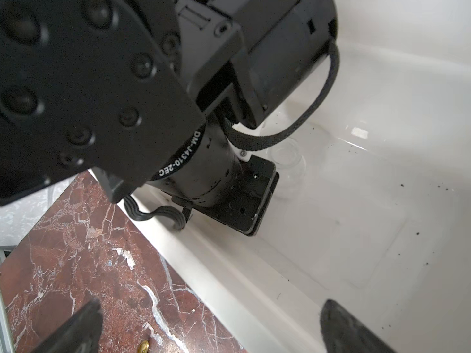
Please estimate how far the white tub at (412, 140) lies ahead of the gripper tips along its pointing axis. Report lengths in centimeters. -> Roughly 15.8 centimeters.
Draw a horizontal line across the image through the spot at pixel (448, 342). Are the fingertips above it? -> Yes.
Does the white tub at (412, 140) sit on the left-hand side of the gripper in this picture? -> No.
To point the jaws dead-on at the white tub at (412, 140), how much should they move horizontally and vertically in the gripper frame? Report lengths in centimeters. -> 21.6 centimeters to the right, 2.5 centimeters up.
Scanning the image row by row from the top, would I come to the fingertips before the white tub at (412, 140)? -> No.
